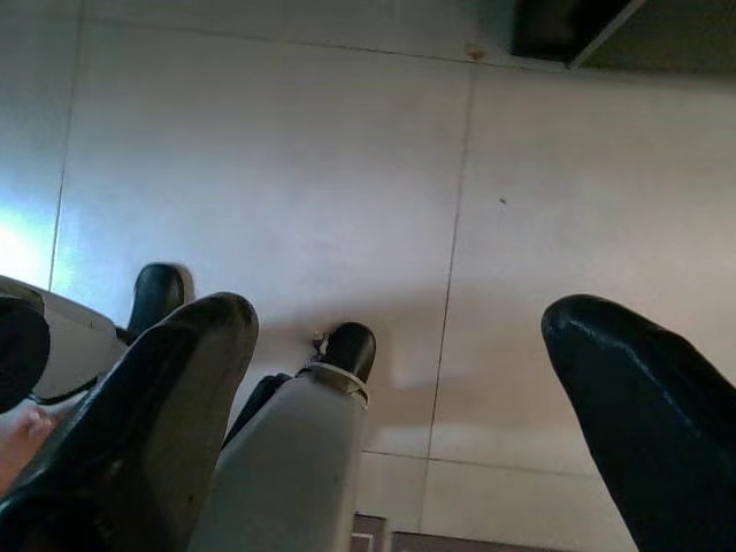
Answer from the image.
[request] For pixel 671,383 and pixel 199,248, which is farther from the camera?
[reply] pixel 199,248
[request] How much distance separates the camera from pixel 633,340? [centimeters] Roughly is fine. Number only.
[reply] 8
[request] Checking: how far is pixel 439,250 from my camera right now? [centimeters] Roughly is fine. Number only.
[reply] 66
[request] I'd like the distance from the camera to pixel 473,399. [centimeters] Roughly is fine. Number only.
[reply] 66
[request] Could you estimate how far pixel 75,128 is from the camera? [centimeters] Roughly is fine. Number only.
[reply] 66
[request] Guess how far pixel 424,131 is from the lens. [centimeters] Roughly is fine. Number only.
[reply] 65
